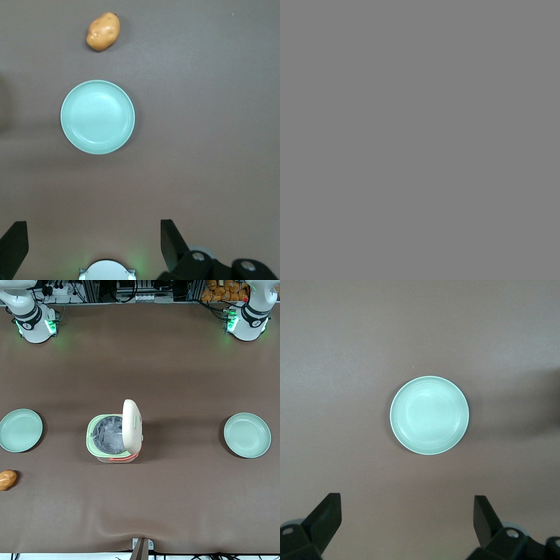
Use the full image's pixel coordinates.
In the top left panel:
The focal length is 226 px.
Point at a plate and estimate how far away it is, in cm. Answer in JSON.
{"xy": [97, 116], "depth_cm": 61.1}
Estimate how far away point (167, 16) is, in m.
0.555
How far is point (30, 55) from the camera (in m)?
0.589
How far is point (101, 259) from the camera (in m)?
0.733
